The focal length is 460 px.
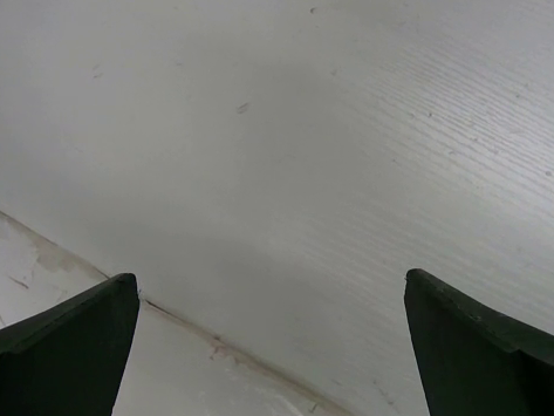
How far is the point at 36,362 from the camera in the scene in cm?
8.9

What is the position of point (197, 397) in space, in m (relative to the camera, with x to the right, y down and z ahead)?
(-0.042, 0.100, 0.242)

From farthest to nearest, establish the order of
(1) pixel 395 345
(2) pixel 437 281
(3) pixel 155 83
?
(3) pixel 155 83 > (1) pixel 395 345 > (2) pixel 437 281

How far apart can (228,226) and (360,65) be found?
10.6 centimetres

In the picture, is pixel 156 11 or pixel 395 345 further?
pixel 156 11

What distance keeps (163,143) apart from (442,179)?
0.475ft

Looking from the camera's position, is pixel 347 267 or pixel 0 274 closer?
pixel 347 267

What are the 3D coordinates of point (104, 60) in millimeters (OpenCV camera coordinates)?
(-94, -80, 255)

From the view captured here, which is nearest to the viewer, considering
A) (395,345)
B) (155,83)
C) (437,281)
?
(437,281)

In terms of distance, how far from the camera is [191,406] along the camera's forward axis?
0.796 feet

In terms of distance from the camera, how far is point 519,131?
0.719 ft

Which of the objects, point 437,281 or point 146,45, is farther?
point 146,45

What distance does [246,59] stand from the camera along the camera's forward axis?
0.24 metres

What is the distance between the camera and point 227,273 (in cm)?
24.3

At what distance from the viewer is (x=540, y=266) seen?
0.22 m

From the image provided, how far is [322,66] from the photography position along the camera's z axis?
9.26 inches

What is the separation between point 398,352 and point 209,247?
0.11m

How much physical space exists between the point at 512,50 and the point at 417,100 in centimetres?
5.0

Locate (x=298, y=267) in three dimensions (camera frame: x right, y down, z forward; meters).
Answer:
(0.011, 0.031, 0.237)

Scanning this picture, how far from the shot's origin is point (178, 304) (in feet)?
0.81

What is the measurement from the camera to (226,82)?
24.4cm

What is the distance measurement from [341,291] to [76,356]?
0.15 metres

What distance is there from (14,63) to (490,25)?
0.26 meters
